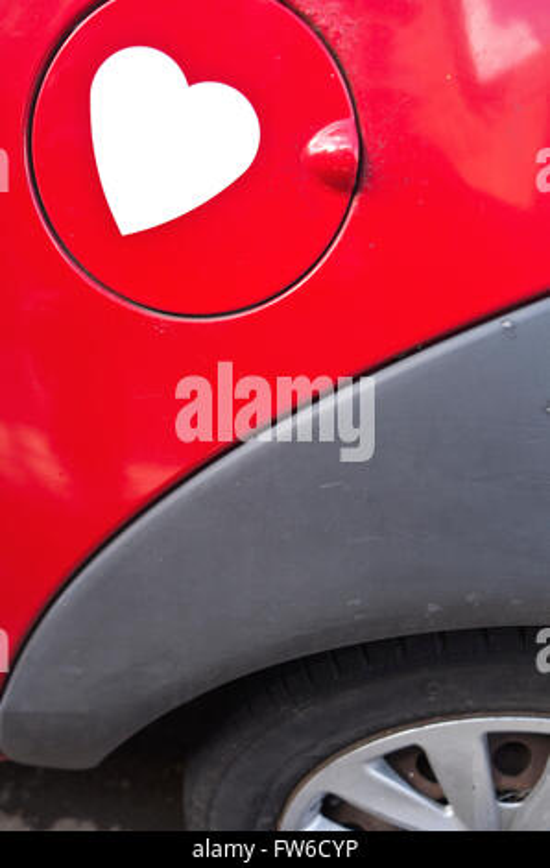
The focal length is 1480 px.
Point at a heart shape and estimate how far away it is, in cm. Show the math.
Location: (165, 137)
Opposite edges: (117, 52), (202, 204)
Apparent span = √((202 - 117)² + (204 - 52)²) = 174 px
Physical span ≈ 10.1 cm
Distance from the camera = focal length × physical span / apparent span = 1480 × 10.1 / 174 = 85.9 cm
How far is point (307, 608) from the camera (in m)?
0.940
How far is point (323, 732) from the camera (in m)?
1.008
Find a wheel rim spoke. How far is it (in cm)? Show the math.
Location: (390, 798)
Opposite edges: (338, 774), (458, 828)
Apparent span = √((458 - 338)² + (828 - 774)²) = 132 px
Physical span ≈ 9.2 cm
Distance from the camera = focal length × physical span / apparent span = 1480 × 9.2 / 132 = 103.2 cm
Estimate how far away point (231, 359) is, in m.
0.898
